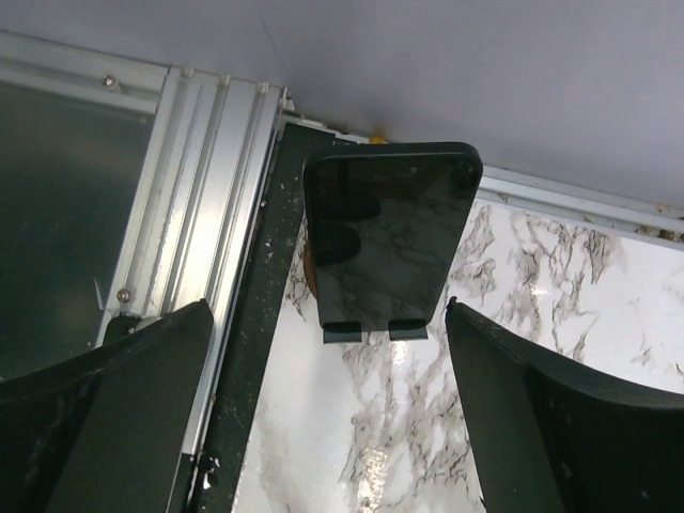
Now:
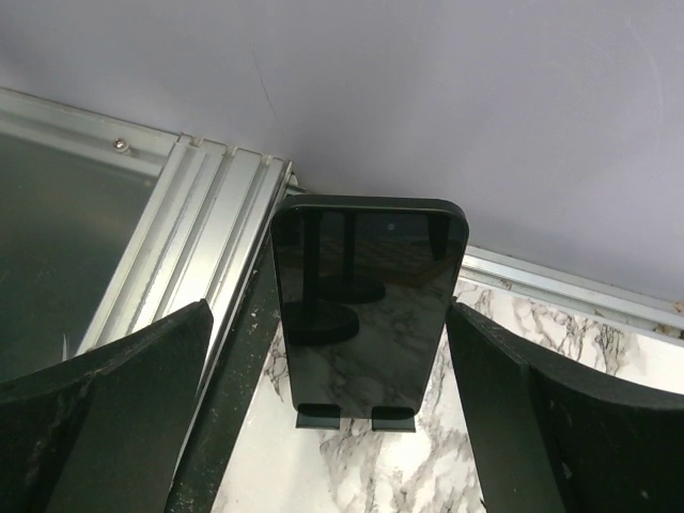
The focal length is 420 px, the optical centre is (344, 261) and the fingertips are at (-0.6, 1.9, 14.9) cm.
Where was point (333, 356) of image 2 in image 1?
[341, 274]
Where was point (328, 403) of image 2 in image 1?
[347, 320]
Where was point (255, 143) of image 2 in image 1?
[251, 72]
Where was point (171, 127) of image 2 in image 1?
[158, 58]
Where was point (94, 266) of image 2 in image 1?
[109, 211]
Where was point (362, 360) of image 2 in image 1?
[368, 276]
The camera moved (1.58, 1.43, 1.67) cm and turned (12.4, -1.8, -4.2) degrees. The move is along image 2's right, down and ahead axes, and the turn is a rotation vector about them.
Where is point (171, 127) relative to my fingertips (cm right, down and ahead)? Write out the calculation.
Match in image 1: (158, 58)
Lens distortion: small
With the camera's turn undone = (158, 58) rotated by (-12.4, 1.8, 4.2) degrees = (198, 152)
Parallax in x = 198 − 171 = 27 px
Pixels from centre = 198 − 344 = -146 px
Depth = (focal length × move right − pixels from centre × move ahead) / parallax = (420 × 1.58 − (-146) × 1.67) / 27 = (663.6 − (-243.82)) / 27 = 907.42 / 27 = 33.6 cm
Right of the camera ≈ -14.0 cm
Down from the camera ≈ -10.8 cm
From the fingertips = (right, down, depth) − fingertips = (-14.0, -10.8, 33.6) − (-0.6, 1.9, 14.9) = (-13.4, -12.7, 18.7) cm
Between the fingers? no
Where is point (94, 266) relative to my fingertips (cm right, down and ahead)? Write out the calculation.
Match in image 1: (109, 211)
Lens distortion: small
With the camera's turn undone = (109, 211) rotated by (-12.4, 1.8, 4.2) degrees = (128, 286)
Parallax in x = 128 − 94 = 34 px
Pixels from centre = 128 − 344 = -216 px
Depth = (focal length × move right − pixels from centre × move ahead) / parallax = (420 × 1.58 − (-216) × 1.67) / 34 = (663.6 − (-360.72)) / 34 = 1024.32 / 34 = 30.1 cm
Right of the camera ≈ -18.2 cm
Down from the camera ≈ 0.4 cm
From the fingertips = (right, down, depth) − fingertips = (-18.2, 0.4, 30.1) − (-0.6, 1.9, 14.9) = (-17.6, -1.5, 15.2) cm
Between the fingers? no
